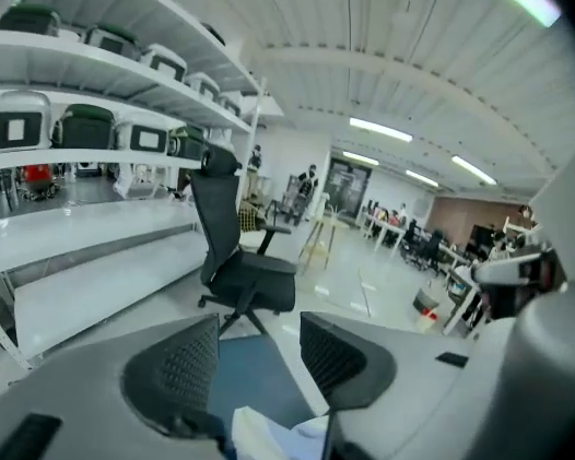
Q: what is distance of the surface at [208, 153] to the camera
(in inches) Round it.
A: It's roughly 30 in from the lens.
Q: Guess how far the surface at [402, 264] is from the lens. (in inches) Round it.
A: It's roughly 156 in from the lens.
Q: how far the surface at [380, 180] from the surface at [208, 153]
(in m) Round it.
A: I get 6.39 m.
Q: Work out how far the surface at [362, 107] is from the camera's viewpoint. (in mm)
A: It's roughly 2896 mm from the lens.
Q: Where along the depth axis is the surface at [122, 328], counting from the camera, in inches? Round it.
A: About 26 in from the camera.
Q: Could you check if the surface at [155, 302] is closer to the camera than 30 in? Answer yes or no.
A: no
